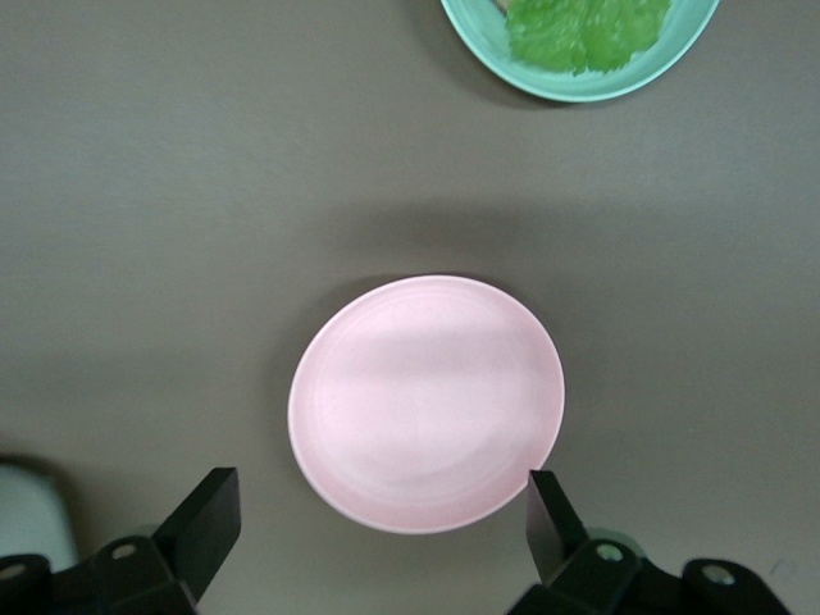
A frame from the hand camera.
Input: What two moves in the plane at right angles to the fingers would put the TCP in line with the light blue plate at [477, 19] in centimetres?
Output: 4.9 right, 23.0 up
Input: how far ahead of the gripper tips is the pink plate at [426, 410] along its axis
(Unit: centimetres) Just the number.
Output: 20.7
Input: Camera view: the pink plate at [426, 410] left or right of the gripper?
Output: right
Input: Advance the TCP 8.3cm along its approach direction: would it remain short of the light blue plate at [477, 19]?
Output: Yes
